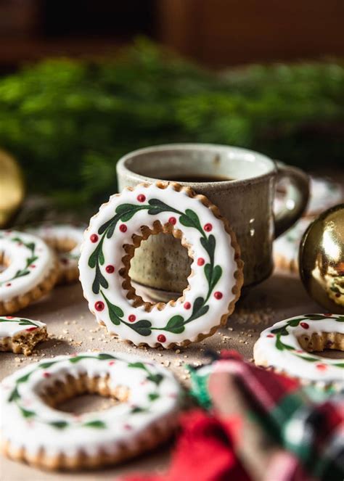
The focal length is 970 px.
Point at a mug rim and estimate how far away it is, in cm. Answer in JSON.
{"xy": [196, 146], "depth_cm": 53.6}
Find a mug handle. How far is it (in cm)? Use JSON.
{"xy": [291, 197], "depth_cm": 53.1}
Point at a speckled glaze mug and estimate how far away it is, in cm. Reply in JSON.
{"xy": [226, 194], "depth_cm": 46.8}
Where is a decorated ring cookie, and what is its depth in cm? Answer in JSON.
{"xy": [120, 250], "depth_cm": 46.5}
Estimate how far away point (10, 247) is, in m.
0.536
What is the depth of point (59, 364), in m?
0.430
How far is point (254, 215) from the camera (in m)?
0.484
